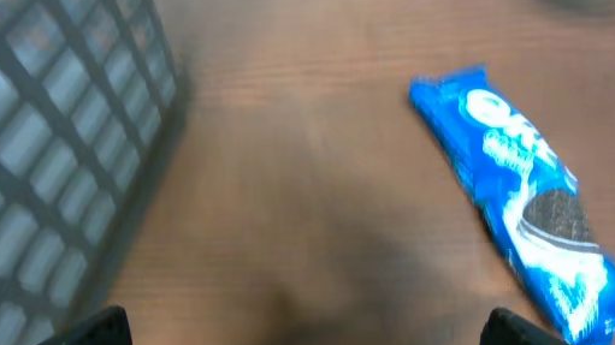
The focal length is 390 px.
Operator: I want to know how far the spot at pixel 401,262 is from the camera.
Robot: 23 centimeters.
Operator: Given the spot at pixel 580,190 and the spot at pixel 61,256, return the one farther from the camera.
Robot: The spot at pixel 580,190.
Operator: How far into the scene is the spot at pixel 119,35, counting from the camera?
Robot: 21 centimeters.
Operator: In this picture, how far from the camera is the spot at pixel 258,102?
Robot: 33 centimeters.
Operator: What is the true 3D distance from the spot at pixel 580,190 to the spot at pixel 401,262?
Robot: 12 centimeters.
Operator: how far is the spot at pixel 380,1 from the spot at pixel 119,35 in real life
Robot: 26 centimeters.
